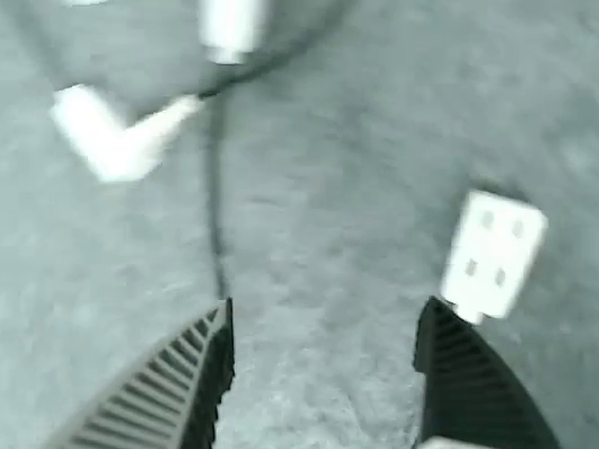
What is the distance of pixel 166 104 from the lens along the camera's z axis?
0.279m

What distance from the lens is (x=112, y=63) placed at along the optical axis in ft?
0.941

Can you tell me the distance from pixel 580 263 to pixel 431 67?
0.110 metres

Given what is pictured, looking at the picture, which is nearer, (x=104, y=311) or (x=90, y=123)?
(x=90, y=123)

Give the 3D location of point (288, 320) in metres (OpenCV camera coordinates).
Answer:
(-0.006, 0.051, 0.270)

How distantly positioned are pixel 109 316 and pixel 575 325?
24.8 cm

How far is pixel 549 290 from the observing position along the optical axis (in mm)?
233

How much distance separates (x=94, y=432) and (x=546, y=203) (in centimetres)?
21.0

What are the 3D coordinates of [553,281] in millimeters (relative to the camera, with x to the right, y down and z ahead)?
(114, 26, 232)

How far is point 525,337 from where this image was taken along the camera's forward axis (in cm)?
23.8

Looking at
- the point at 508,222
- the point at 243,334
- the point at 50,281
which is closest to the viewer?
the point at 508,222

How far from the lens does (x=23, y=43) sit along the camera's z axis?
0.992ft

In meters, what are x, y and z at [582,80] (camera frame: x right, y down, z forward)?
(0.120, -0.061, 0.221)

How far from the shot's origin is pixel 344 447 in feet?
0.876

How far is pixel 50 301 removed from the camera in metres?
0.315

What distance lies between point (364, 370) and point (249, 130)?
0.137 meters

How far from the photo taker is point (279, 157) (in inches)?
10.36

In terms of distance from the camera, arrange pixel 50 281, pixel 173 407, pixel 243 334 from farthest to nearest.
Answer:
pixel 50 281, pixel 243 334, pixel 173 407

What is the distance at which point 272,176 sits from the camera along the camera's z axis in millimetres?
265

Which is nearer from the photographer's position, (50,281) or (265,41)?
(265,41)

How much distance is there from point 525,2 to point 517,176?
0.075 m

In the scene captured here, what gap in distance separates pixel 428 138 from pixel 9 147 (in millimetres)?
251
